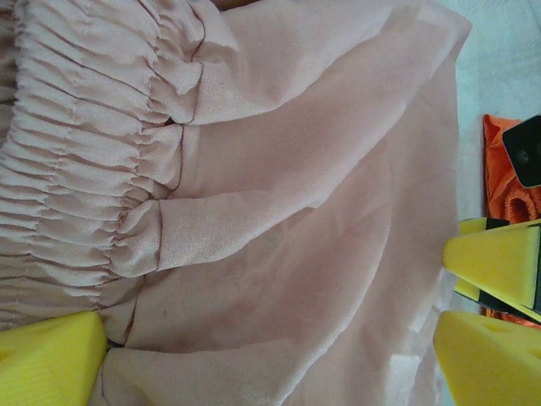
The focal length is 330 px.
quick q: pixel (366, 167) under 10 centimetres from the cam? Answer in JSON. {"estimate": false}
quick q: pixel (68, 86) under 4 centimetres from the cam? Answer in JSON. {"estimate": false}
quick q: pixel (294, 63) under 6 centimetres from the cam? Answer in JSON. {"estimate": false}
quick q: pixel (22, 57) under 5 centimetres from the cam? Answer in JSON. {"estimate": false}
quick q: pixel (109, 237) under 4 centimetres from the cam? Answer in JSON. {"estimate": false}
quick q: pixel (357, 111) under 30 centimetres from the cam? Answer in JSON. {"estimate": true}
